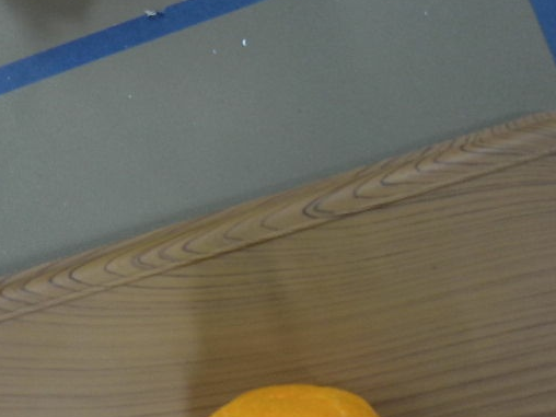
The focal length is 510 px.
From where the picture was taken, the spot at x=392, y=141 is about 178 millimeters away.
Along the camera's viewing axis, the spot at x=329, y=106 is 179 millimeters out.
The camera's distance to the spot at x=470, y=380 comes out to 161 millimeters.
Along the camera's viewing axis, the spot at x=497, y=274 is 164 millimeters out.
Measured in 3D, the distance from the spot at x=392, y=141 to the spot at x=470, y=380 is 82 millimeters.
